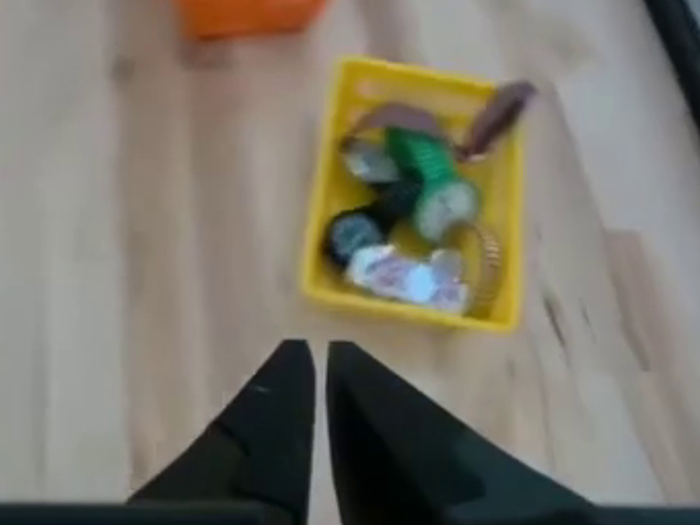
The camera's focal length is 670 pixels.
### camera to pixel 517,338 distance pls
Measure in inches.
16.1

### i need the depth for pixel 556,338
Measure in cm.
41.5

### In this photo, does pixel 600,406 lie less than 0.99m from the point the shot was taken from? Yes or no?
Yes.

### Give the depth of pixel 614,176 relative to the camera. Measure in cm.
46.8

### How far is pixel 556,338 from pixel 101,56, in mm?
335

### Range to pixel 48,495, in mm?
322

